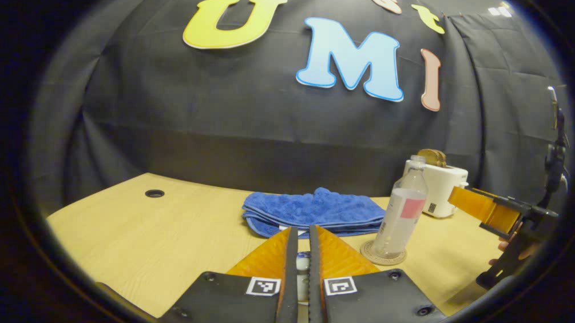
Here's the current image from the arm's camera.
[request] Estimate how far from the lens the spot at pixel (179,97) is. Answer in inches. Round it. Digits only.
[reply] 17
[request] Estimate how far from the lens the spot at pixel (178,264) is. Answer in inches. Round it. Digits only.
[reply] 7
[request] Estimate how far from the lens the spot at pixel (202,234) is. Answer in inches. Round it. Digits only.
[reply] 11
[request] Estimate how far from the lens the spot at pixel (433,83) is. Answer in inches. Round it. Digits only.
[reply] 20
